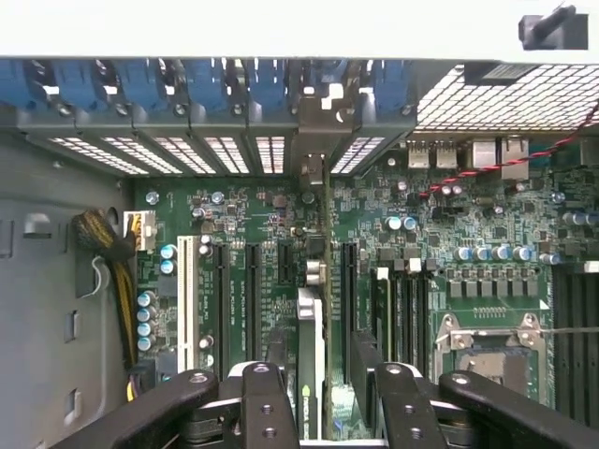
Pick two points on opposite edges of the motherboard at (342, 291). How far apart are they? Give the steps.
Real size ≈ 27.2 cm
Edges: (138, 296), (552, 287)
Size in the image = √((552 - 138)² + (296 - 287)²) = 414 px
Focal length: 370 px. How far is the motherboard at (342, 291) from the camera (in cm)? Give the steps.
Depth = focal length · real size / size in the image = 370 · 27.2 / 414 = 24.3 cm
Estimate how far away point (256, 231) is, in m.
0.24
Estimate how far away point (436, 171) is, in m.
0.24
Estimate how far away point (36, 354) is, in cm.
15.1
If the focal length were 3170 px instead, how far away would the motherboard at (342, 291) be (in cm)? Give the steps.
Depth = focal length · real size / size in the image = 3170 · 27.2 / 414 = 208.3 cm
